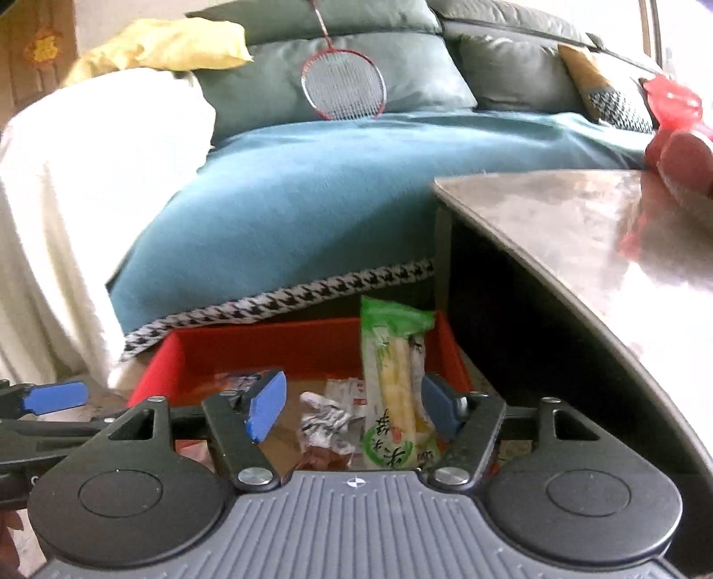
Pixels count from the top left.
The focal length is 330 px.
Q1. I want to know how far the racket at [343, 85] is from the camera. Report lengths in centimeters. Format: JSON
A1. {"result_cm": 69.5}

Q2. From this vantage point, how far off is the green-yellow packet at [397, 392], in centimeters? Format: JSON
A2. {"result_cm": 27.1}

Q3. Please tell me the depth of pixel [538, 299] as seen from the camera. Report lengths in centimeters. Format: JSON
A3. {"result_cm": 19.7}

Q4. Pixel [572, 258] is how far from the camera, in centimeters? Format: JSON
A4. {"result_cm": 18.7}

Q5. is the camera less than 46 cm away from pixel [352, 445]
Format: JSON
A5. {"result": true}

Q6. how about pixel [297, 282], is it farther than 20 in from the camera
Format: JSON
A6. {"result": false}

